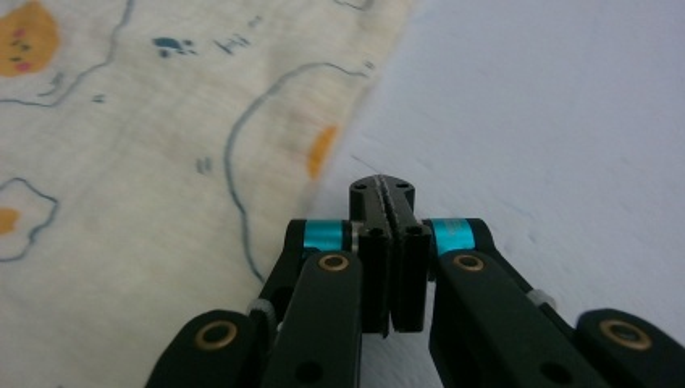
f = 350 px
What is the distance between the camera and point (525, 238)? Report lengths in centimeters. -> 11.7
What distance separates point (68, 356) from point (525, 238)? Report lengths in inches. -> 5.4
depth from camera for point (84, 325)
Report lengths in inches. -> 3.7
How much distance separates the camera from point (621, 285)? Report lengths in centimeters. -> 11.2
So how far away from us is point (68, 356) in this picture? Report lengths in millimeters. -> 90
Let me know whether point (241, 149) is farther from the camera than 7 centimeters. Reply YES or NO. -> YES
